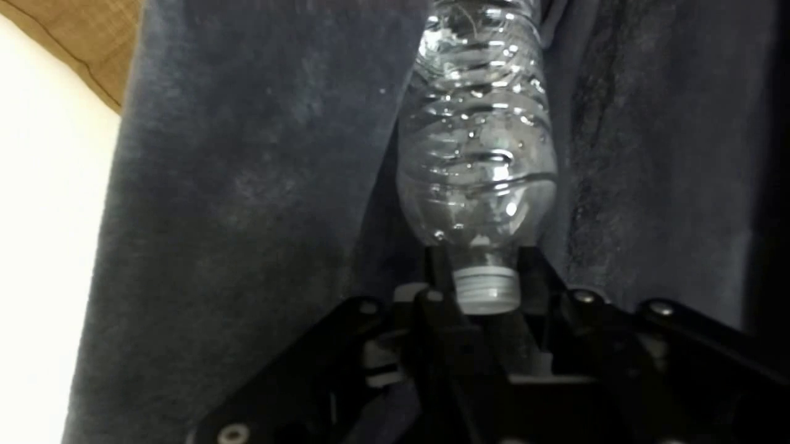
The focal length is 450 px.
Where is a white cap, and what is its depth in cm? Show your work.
Pixel: (486, 284)
Edge pixels: (485, 265), (489, 314)
Apparent size = sqrt((489 - 485)^2 + (314 - 265)^2) = 49 px
Real size: about 1.7 cm
Depth = focal length * real size / apparent size = 450 * 1.7 / 49 = 15.6 cm
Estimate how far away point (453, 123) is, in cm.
16.8
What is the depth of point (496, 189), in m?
0.16
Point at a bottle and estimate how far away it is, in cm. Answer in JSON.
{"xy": [476, 150], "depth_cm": 16.3}
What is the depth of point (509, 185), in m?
0.16
